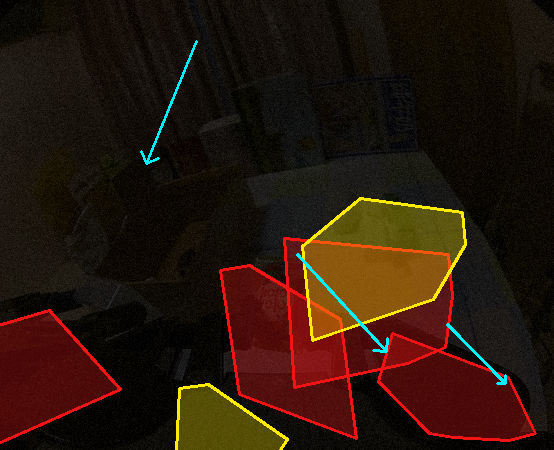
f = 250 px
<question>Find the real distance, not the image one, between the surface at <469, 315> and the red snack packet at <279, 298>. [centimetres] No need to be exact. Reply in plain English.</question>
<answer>30 cm</answer>
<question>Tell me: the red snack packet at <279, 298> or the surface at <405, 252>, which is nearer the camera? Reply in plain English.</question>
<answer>The red snack packet at <279, 298>, it seems.</answer>
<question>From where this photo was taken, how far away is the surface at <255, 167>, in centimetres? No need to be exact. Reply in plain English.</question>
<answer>75 cm, roughly.</answer>
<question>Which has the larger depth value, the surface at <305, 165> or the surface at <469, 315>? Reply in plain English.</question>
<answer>The surface at <305, 165> lies farther out.</answer>
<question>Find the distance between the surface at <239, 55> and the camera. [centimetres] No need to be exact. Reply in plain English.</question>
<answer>Depth: 126 cm.</answer>
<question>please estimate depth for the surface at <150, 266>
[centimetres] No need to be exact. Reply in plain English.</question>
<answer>Estimated at 51 cm.</answer>
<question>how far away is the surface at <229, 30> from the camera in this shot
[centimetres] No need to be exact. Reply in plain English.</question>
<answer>Approximately 115 cm.</answer>
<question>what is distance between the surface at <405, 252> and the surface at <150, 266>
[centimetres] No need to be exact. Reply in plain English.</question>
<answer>Best guess: 49 cm.</answer>
